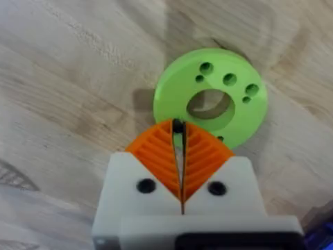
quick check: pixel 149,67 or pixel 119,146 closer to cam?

It's pixel 149,67.

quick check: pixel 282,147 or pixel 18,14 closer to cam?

It's pixel 18,14.

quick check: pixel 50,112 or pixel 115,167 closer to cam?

It's pixel 115,167.

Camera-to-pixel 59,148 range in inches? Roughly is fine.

10 inches, roughly.

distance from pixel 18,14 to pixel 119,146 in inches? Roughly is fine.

It comes to 5 inches.

